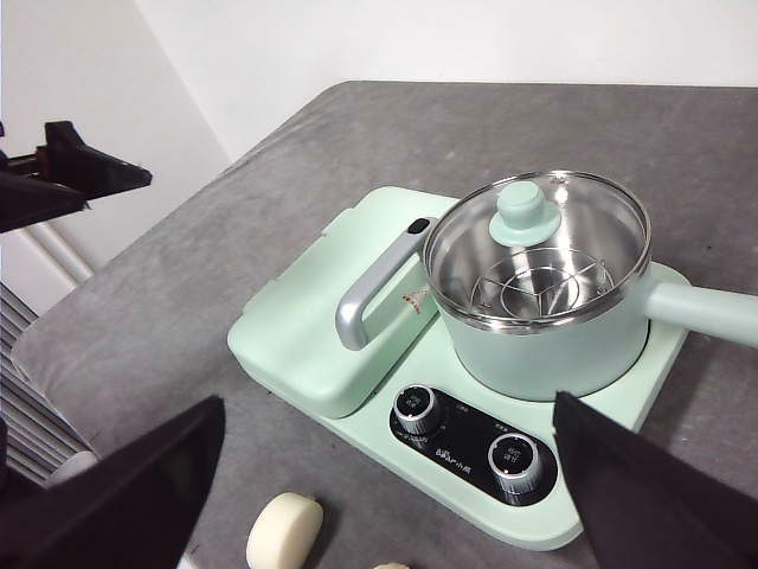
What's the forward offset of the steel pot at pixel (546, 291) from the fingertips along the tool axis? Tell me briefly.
Around 24.7 cm to go.
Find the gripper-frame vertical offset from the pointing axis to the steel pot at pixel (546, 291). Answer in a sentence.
Move the gripper 7.1 cm down.
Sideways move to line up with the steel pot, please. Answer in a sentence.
My estimate is 11.2 cm to the right.
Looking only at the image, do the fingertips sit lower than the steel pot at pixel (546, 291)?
Yes.
